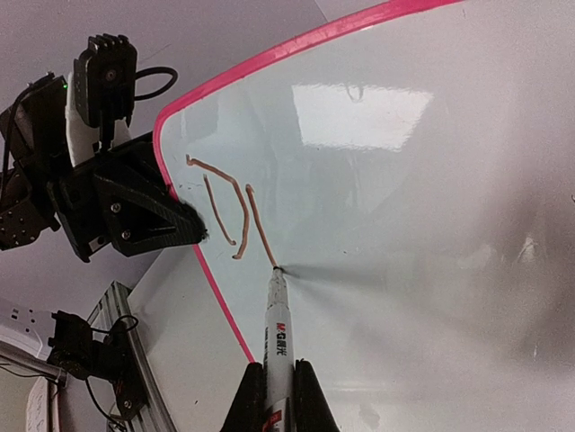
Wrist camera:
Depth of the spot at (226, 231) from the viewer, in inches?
It's about 6.1 inches away.
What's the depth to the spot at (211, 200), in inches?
Roughly 6.0 inches from the viewpoint.
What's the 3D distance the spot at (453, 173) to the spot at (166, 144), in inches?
About 5.2 inches apart.
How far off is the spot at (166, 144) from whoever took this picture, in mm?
Somewhere near 151 millimeters.
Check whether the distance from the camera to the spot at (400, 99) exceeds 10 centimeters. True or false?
False.
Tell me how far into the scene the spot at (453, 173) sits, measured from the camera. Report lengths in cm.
Close to 8.4 centimeters.
